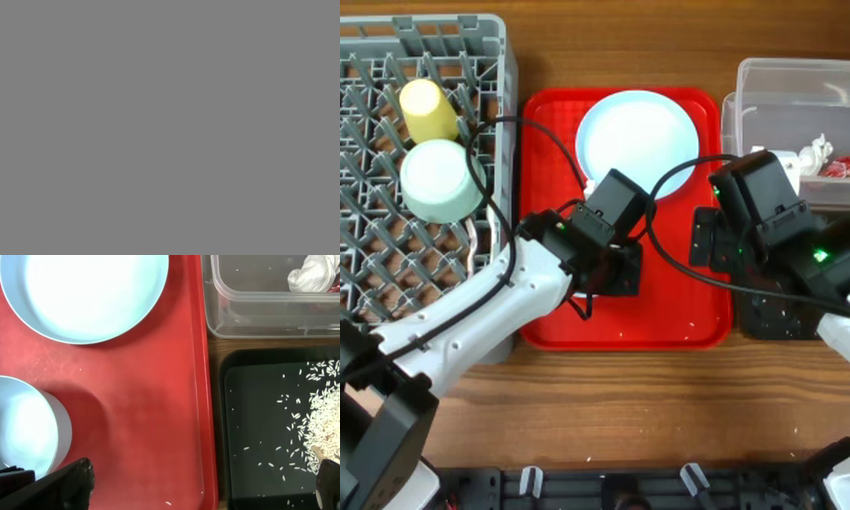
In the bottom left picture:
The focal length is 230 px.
- Tell me the gap between the fingertips and the black tray at (x=265, y=400). In metres, please. Return JSON.
- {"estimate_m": 0.182}
